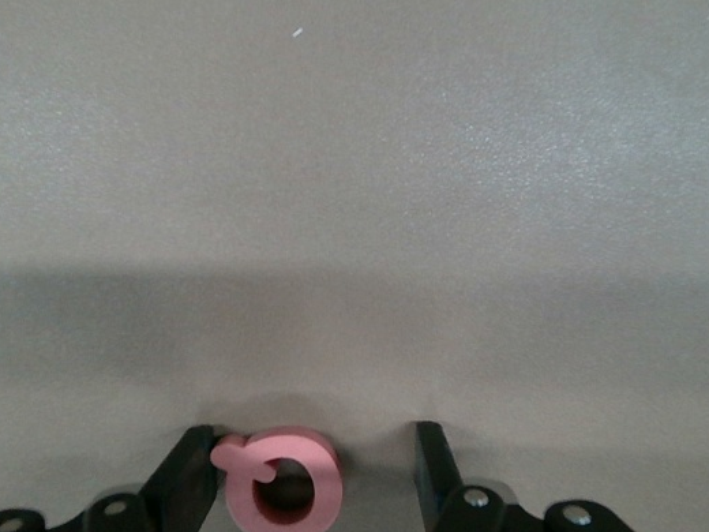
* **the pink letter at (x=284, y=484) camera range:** 154 millimeters
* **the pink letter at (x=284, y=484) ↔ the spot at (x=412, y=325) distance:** 59 millimeters
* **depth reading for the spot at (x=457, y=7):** 147 millimeters
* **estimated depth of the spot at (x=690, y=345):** 154 millimeters
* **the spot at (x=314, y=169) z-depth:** 149 millimeters
